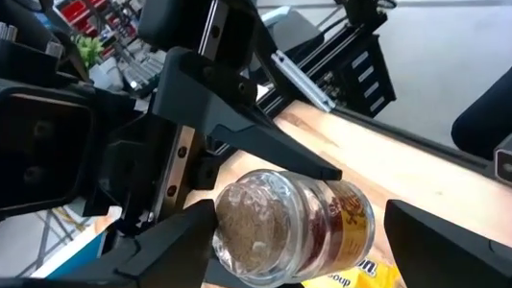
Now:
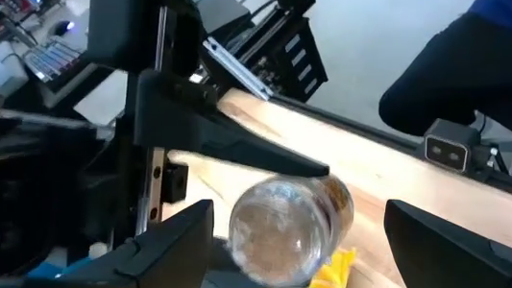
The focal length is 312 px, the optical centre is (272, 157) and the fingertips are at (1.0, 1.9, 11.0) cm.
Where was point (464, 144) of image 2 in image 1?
out of view
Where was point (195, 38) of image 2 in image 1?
[248, 34]
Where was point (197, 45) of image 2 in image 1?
[249, 42]
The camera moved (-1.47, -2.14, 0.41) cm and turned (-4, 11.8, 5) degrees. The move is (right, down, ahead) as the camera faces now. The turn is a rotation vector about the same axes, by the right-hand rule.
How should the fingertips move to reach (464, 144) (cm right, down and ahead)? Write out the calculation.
Same point in image 1: out of view, so can't triangulate
Estimated depth ≈ 30.3 cm
Right of the camera ≈ 18.8 cm
Down from the camera ≈ -1.3 cm
From the fingertips = (right, down, depth) − fingertips = (18.8, -1.3, 30.3) − (1.0, 1.9, 11.0) = (17.8, -3.2, 19.3) cm
Between the fingers? no
